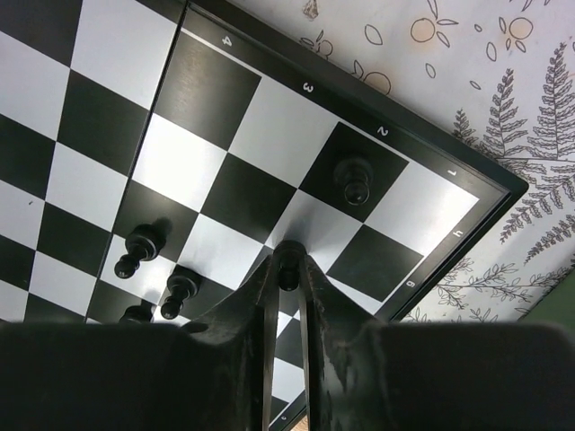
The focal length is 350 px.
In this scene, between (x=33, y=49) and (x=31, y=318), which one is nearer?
(x=33, y=49)

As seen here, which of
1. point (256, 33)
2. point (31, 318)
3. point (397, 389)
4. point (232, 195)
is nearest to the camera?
point (397, 389)

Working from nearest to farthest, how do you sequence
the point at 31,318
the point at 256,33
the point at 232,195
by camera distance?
1. the point at 256,33
2. the point at 232,195
3. the point at 31,318

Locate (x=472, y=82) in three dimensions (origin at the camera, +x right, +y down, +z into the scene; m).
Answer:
(0.069, -0.052, 0.133)

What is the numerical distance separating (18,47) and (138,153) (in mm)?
54

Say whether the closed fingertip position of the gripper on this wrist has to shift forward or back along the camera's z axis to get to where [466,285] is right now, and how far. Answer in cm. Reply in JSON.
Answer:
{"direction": "forward", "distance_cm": 2.9}

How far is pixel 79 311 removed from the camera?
0.190 meters

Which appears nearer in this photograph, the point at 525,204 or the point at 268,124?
the point at 268,124

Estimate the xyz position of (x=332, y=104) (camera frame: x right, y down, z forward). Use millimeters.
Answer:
(15, -41, 126)

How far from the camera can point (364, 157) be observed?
133 millimetres

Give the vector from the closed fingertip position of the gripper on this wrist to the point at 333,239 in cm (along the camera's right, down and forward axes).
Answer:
(2.0, -1.1, 0.4)

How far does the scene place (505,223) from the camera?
0.160 metres

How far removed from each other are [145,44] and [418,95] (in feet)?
0.337

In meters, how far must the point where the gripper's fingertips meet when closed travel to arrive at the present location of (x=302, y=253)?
0.008

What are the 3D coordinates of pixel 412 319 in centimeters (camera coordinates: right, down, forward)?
(6.7, 5.5, 19.3)

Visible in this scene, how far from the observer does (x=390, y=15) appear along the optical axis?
4.93 inches

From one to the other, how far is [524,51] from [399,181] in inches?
2.52

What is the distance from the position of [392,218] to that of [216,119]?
0.080 meters

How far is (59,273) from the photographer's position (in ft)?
0.584

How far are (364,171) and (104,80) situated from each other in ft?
0.334

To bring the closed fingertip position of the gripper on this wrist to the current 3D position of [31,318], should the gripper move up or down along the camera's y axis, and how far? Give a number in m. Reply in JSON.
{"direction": "down", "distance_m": 0.037}

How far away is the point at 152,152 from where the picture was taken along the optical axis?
0.141 metres

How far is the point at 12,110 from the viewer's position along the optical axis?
0.139 metres

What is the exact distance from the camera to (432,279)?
15.8 centimetres

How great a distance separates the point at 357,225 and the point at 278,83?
0.214 feet

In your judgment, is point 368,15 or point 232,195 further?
point 232,195

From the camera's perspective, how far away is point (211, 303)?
0.177 meters
